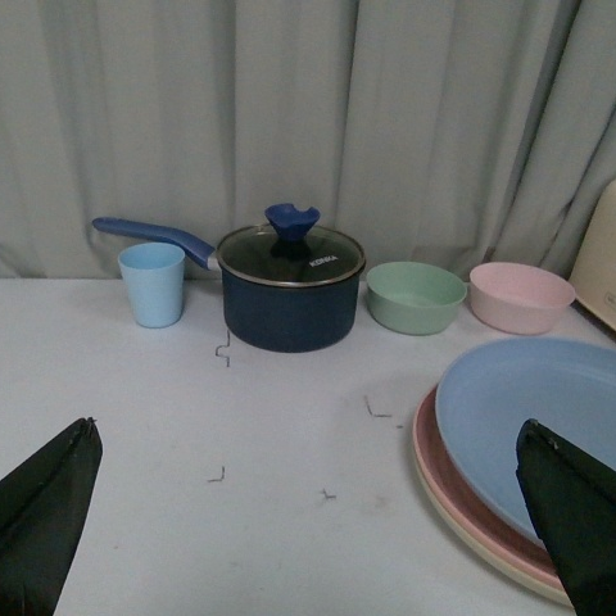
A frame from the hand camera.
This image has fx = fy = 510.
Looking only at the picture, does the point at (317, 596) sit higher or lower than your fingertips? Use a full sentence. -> In the picture, the point at (317, 596) appears lower than the fingertips.
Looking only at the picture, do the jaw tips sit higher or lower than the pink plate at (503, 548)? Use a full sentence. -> The jaw tips are higher in the picture.
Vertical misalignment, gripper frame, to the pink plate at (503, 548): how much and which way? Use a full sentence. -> Aligning the fingers with the pink plate at (503, 548), as seen in the wrist camera, takes a vertical move of 22.3 cm down.
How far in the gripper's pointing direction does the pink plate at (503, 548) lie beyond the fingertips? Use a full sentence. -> The remaining forward travel before the fingers are even with the pink plate at (503, 548) is 12.9 cm.
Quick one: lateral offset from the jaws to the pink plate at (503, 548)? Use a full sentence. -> I need to move sideways to line up with the pink plate at (503, 548), and the move is 15.3 cm to the right.
